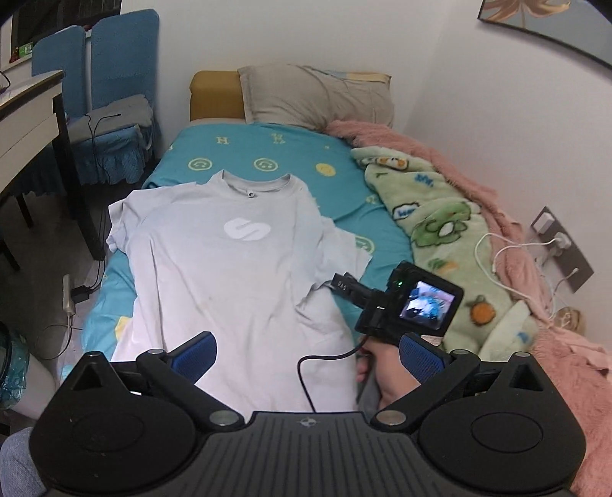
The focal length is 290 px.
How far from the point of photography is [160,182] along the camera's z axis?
67.5 cm

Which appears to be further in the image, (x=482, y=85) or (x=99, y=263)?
(x=99, y=263)

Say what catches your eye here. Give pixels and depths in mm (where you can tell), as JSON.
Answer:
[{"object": "white charging cable", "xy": [519, 246]}, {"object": "grey pillow", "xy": [317, 95], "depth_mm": 1029}, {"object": "desk", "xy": [27, 114]}, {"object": "teal bed sheet", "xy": [267, 149], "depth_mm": 902}, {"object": "white T-shirt", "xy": [229, 267], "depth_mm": 526}, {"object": "green cartoon blanket", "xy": [451, 244], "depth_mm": 580}]

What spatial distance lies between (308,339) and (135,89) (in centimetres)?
138.4

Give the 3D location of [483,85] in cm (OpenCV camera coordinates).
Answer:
(67.2, -71.0, 78.5)

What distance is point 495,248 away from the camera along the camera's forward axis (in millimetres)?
545

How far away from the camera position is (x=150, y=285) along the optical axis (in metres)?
0.460

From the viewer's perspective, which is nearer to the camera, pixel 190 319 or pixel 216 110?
pixel 190 319

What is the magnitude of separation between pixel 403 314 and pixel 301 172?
0.662m

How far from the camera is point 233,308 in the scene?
0.472 metres

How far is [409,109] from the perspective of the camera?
1.305 m

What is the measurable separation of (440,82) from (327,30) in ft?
1.894

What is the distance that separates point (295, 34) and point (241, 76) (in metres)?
0.322

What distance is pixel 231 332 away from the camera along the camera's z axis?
1.451ft

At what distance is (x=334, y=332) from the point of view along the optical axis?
1.565ft

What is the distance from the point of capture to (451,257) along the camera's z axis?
0.542 meters

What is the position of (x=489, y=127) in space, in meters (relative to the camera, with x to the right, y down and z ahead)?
(0.663, -0.519, 0.807)

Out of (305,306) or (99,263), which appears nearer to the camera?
(305,306)
